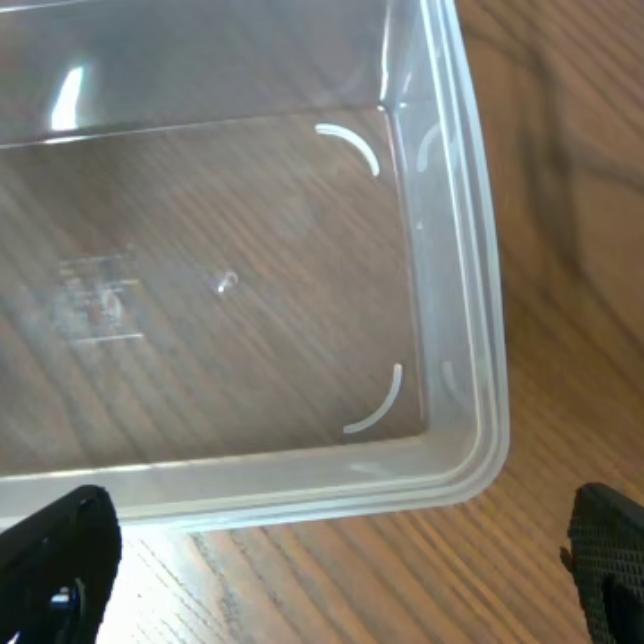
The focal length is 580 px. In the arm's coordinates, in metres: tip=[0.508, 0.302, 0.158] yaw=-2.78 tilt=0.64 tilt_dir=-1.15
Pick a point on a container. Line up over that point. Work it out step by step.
Container: at (133, 285)
Where the gripper would land: (344, 495)
Gap right in the picture ≈ -0.103 m
Gap up in the picture ≈ 0.086 m
Picture right, in the arm's axes = (cos(yaw), sin(yaw)) = (cos(-2.78), sin(-2.78)) = (-0.935, -0.354)
Picture up, in the arm's axes = (-sin(yaw), cos(yaw)) = (0.354, -0.935)
Move = gap right × picture right + gap up × picture up = -0.103 × (-0.935, -0.354) + 0.086 × (0.354, -0.935) = (0.127, -0.044) m
New position = tip + move = (0.508, 0.302) + (0.127, -0.044) = (0.635, 0.258) m
Distance to move = √(0.127² + (-0.044)²) = 0.134 m
Already lined up (within 0.02 m)? 0.134 ≥ 0.02, so no
